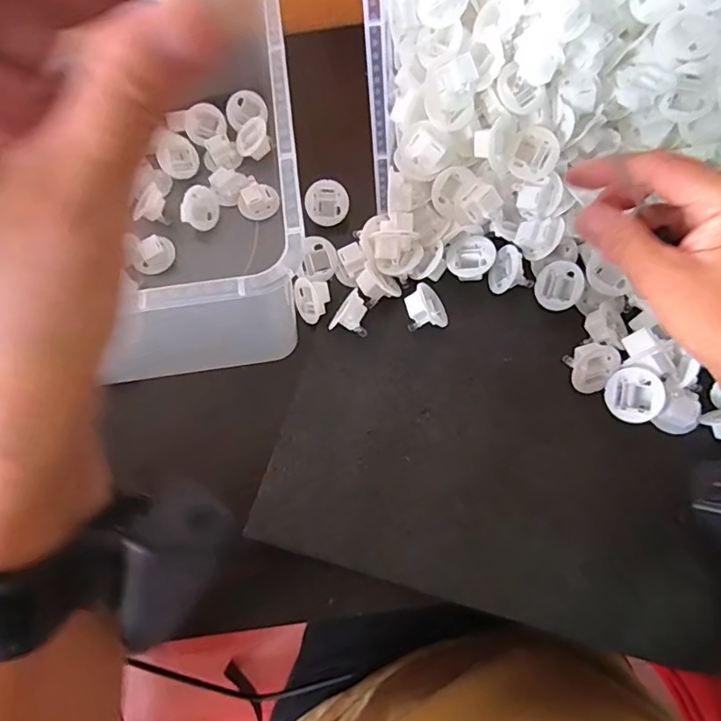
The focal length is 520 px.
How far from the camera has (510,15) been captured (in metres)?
0.306

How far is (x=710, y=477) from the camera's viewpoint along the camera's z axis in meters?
0.244

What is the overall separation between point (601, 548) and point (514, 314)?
0.509 ft

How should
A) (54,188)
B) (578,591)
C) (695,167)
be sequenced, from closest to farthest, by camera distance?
(54,188) → (695,167) → (578,591)

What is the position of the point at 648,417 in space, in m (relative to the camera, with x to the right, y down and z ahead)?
(0.174, 0.034, 0.313)

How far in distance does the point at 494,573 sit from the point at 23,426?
0.834 feet

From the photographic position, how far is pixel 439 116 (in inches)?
12.99

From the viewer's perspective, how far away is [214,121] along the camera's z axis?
1.431 ft

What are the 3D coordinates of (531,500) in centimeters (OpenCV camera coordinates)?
(10.3, 8.4, 31.3)

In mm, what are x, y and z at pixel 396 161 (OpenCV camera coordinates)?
(24, -134, 349)

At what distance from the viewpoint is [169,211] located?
0.422 m

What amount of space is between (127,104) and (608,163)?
0.728 feet

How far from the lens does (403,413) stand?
0.338 metres

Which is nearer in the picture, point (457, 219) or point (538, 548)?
point (538, 548)

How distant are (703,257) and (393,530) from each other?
0.701 ft

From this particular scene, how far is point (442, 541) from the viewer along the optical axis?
12.00 inches

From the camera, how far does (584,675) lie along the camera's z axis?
353mm

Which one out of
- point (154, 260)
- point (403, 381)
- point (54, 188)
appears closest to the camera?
point (54, 188)

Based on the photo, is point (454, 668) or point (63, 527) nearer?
point (63, 527)

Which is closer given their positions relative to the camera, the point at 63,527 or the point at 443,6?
the point at 63,527

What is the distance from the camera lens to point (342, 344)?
1.171ft

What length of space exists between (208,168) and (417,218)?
0.639 ft

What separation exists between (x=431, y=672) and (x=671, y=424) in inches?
8.97
